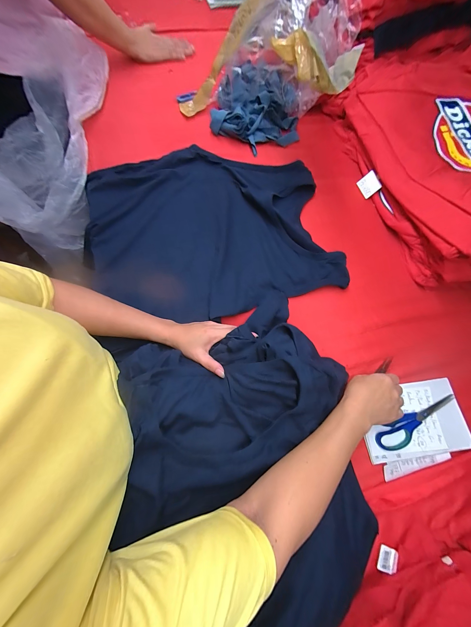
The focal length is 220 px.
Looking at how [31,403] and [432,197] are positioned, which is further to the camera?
[432,197]

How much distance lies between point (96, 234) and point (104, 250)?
40mm

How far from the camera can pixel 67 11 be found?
513 mm

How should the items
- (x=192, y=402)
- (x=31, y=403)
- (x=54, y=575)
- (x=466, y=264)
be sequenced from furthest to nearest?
1. (x=466, y=264)
2. (x=192, y=402)
3. (x=31, y=403)
4. (x=54, y=575)

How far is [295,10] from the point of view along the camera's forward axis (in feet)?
1.141

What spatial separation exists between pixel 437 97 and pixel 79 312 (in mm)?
863

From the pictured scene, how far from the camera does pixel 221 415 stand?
13.38 inches

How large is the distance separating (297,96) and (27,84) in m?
0.706

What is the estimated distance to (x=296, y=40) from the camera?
363 mm

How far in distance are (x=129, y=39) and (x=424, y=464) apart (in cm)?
117.9

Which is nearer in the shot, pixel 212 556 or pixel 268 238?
pixel 212 556

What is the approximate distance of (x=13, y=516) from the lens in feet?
0.464

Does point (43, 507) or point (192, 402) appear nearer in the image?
point (43, 507)

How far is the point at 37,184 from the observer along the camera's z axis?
2.202ft

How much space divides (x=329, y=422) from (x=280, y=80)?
0.791 meters

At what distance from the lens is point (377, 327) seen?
471 millimetres

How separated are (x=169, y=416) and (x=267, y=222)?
43.9 cm

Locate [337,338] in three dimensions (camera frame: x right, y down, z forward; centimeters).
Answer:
(21.4, 5.2, 46.2)

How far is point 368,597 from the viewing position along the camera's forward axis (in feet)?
1.057

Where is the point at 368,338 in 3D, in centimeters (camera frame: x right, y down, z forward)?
(28.0, 5.3, 46.6)

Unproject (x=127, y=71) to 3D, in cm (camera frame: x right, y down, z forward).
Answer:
(-29.4, -65.9, 60.6)

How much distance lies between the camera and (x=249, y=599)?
0.189 m

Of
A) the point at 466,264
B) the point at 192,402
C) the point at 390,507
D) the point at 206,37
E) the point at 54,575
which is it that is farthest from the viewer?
the point at 206,37
